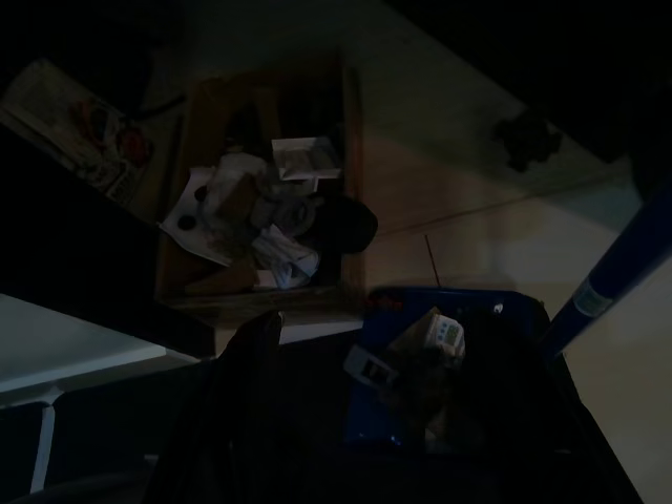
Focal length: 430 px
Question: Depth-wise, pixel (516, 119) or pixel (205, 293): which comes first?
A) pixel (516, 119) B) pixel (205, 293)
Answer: B

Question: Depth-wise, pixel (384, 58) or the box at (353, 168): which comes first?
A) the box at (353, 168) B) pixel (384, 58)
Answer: A

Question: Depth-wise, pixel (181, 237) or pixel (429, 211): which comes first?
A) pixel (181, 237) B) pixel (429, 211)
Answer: A

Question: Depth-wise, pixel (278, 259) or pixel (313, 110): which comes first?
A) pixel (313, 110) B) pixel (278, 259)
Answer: B

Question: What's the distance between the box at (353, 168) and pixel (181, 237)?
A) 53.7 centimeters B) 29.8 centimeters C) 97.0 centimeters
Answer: B

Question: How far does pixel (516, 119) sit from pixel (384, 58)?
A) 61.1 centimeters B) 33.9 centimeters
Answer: B

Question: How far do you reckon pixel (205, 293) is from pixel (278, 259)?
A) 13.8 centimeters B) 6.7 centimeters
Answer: A

